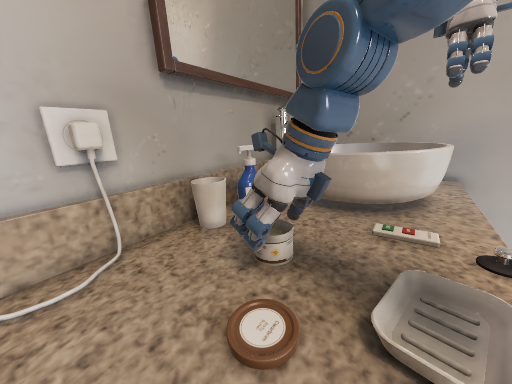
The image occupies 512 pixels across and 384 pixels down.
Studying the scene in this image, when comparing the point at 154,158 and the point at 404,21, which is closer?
the point at 404,21

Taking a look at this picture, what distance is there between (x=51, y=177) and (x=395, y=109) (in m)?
0.968

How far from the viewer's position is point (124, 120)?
38.9cm

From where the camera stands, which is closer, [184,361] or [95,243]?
[184,361]

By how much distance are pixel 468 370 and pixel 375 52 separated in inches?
10.06

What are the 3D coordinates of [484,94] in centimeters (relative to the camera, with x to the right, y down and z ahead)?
(68.3, -29.2, 64.2)

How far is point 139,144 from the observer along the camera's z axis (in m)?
0.415

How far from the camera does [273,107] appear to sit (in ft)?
2.548

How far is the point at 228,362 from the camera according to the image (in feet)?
0.599

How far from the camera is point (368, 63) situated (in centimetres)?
18.3

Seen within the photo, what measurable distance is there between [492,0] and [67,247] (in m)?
0.792

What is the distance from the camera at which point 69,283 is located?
30.2 cm

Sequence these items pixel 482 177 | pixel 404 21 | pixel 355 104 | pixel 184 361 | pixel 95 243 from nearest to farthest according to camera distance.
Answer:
pixel 404 21 → pixel 184 361 → pixel 355 104 → pixel 95 243 → pixel 482 177

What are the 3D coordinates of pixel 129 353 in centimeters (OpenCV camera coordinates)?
(-11.5, 14.7, 19.6)

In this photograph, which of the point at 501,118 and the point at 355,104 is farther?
the point at 501,118

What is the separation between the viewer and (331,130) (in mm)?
219

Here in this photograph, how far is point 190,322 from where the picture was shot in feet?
0.739

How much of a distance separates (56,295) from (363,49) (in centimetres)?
43.8

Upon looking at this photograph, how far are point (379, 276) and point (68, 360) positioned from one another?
0.342 meters

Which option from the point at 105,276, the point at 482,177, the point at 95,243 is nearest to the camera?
the point at 105,276

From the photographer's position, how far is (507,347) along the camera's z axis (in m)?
0.167

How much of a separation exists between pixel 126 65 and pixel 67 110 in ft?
0.434

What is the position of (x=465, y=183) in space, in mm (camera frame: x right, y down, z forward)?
(695, -28, 712)
